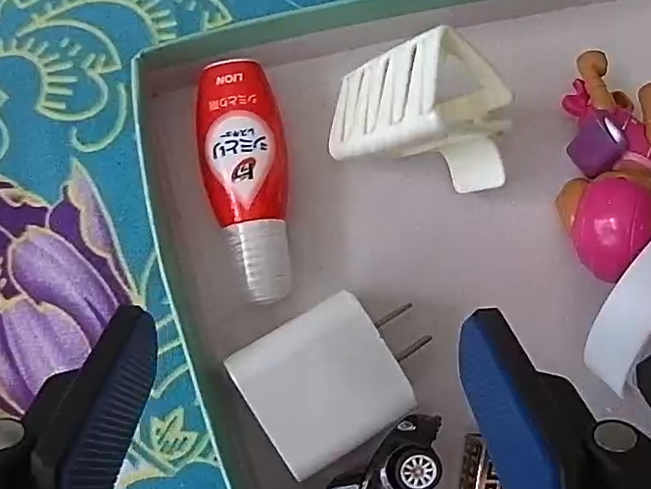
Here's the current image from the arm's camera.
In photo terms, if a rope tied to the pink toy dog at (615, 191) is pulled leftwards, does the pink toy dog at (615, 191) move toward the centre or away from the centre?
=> toward the centre
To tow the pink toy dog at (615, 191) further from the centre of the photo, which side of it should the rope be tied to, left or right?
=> right
